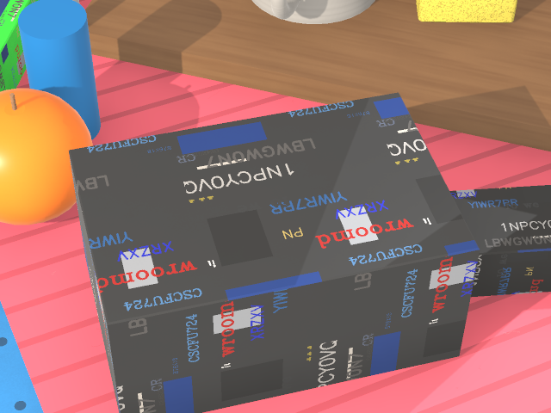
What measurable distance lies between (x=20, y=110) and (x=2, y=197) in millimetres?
48

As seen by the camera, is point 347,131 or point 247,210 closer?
point 247,210

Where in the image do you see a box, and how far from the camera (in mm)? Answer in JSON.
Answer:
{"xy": [271, 255], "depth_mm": 567}

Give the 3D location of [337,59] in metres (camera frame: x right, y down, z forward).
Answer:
(0.039, -0.093, 0.771)

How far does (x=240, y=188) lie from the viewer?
59.7 centimetres

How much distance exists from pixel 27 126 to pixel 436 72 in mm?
263

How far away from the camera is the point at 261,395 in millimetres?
609

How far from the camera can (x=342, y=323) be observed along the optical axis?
1.917ft

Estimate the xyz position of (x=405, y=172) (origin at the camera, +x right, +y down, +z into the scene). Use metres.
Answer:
(0.064, -0.017, 0.606)

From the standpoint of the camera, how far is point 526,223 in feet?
2.130

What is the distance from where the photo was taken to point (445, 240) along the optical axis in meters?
0.574

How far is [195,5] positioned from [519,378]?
339 millimetres

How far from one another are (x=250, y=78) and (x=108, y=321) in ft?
0.900

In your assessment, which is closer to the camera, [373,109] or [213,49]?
[373,109]

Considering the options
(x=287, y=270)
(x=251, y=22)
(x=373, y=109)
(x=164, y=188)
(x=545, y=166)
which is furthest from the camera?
(x=251, y=22)

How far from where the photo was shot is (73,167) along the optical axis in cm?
60.7

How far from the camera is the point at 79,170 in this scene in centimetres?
60.5

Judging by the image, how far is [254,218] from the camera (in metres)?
0.583
